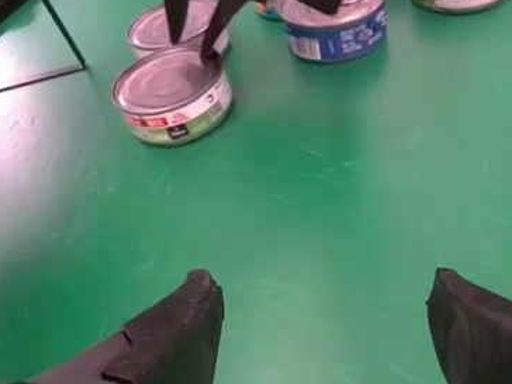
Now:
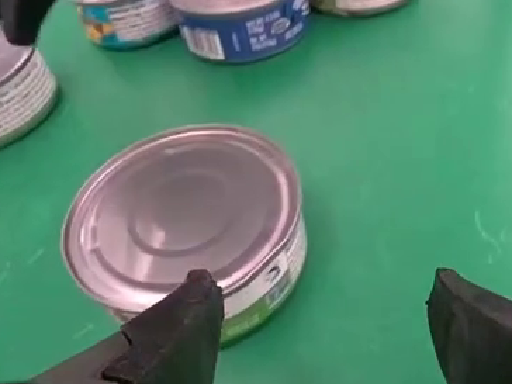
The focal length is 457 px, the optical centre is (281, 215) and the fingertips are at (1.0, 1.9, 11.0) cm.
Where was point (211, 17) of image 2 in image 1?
[312, 28]
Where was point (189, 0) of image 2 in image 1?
[296, 15]
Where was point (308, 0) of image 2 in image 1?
[398, 12]
